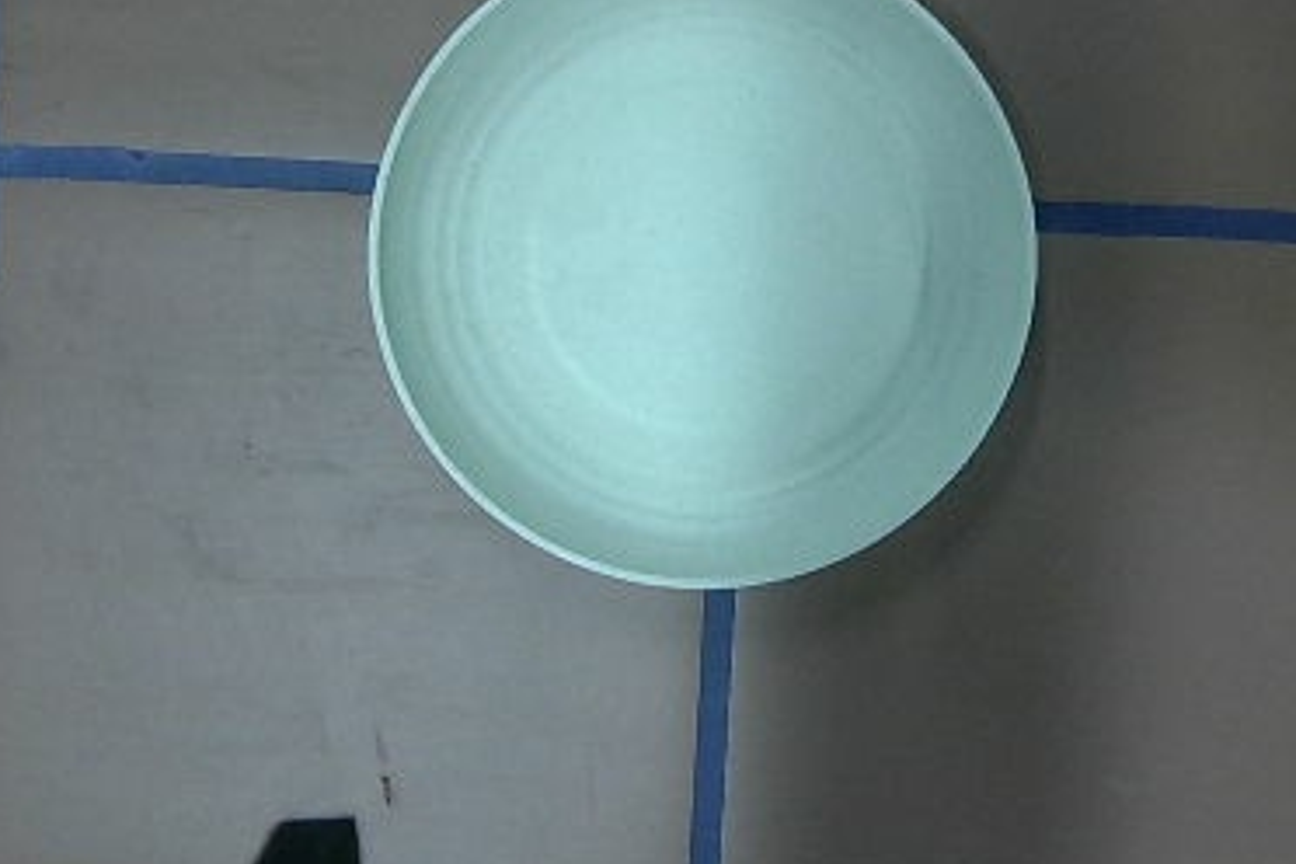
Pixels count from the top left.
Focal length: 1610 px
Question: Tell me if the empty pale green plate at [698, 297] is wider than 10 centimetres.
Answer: Yes

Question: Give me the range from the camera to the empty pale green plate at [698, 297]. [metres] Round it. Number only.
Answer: 0.51

